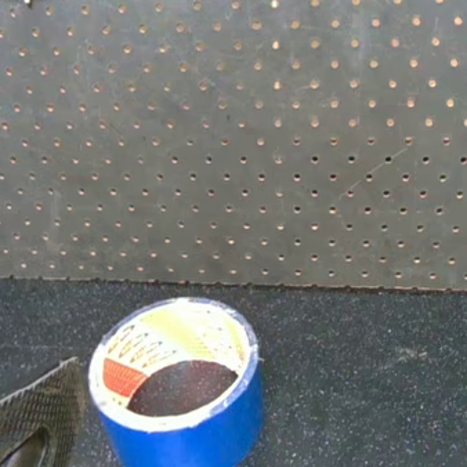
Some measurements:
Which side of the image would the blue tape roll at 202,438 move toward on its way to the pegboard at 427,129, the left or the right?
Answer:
Right
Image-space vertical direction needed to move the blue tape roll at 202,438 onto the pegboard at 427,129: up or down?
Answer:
Up
